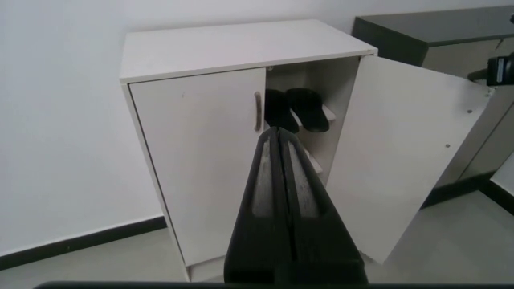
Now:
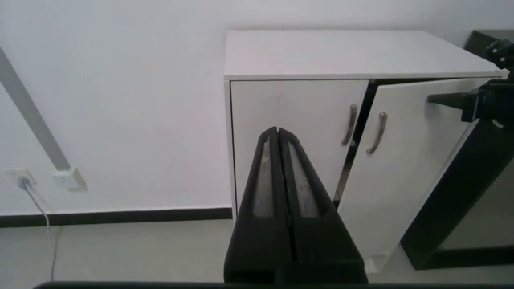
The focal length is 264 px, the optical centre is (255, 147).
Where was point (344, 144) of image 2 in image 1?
[257, 130]
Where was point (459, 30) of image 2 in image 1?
[345, 17]
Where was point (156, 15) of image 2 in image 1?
[41, 25]
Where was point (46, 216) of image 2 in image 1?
out of view
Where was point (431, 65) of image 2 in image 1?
[318, 49]
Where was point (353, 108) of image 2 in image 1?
[257, 96]
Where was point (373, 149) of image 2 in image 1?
hidden
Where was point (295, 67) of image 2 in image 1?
[193, 64]
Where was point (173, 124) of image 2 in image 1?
[90, 140]
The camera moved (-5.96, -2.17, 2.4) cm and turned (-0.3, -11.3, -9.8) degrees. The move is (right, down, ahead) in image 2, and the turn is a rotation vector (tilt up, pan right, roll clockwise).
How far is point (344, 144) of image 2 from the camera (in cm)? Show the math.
Match in image 1: (257, 130)
Lens distortion: small
With the camera's turn undone = (257, 130) rotated by (0.3, 11.3, 9.8) degrees = (313, 133)
Disparity in x = 313 − 344 = -31 px
Pixels from centre = 313 − 255 = 58 px
Depth = (focal length × move right − pixels from centre × move ahead) / disparity = (264 × (-5.96) − 58 × 2.4) / (-31) = (-1573.44 − 139.2) / (-31) = -1712.64 / (-31) = 55.2 cm
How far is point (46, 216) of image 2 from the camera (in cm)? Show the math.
Match in image 1: out of view, so can't triangulate
Depth ≈ 103.6 cm
